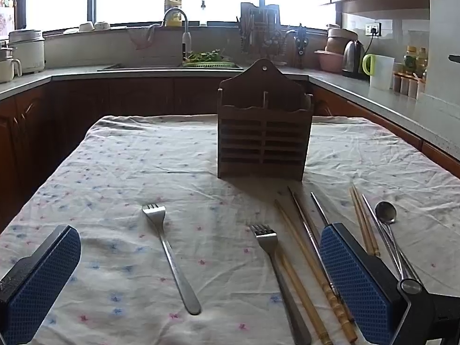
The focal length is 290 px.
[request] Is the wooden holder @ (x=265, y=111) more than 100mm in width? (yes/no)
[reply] yes
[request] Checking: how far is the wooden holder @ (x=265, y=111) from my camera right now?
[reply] roughly 422mm
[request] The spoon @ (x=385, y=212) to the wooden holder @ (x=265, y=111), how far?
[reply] roughly 234mm
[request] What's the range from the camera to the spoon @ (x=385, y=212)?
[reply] roughly 335mm
